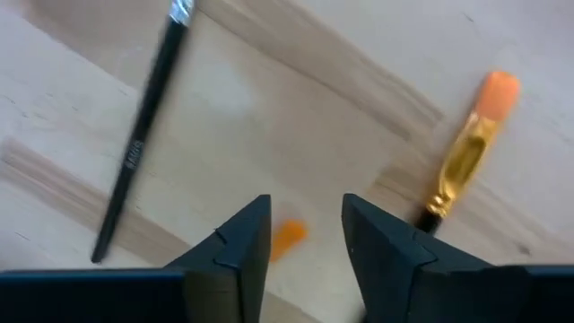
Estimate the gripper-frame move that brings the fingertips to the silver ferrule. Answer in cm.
Using the gripper's own axes, the move from the fingertips to the silver ferrule is 4.7 cm to the left, 6.6 cm up and 1.3 cm forward.
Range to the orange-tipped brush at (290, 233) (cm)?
Along the camera's viewing axis, the orange-tipped brush at (290, 233) is 12.3 cm out.
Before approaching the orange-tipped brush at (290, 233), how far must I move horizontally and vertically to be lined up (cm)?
For the TCP to aim directly at the orange-tipped brush at (290, 233), the required in-plane correction is 0.8 cm to the left and 1.7 cm down.
